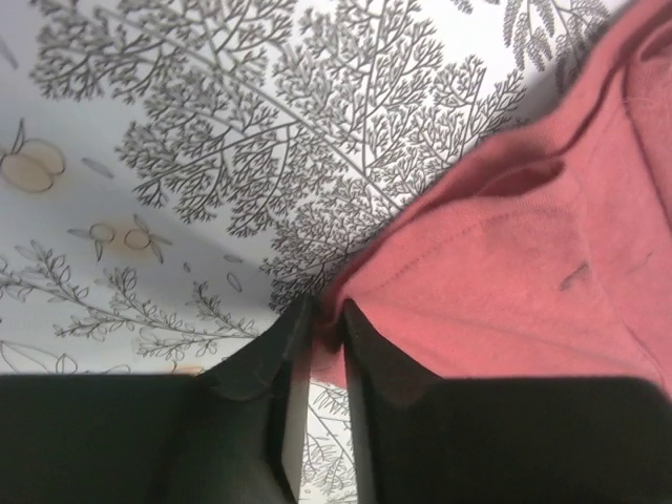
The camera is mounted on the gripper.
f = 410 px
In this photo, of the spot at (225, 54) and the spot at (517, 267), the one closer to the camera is the spot at (225, 54).
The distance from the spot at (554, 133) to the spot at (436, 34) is 5.1 cm.
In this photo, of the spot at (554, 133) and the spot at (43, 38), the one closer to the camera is the spot at (43, 38).
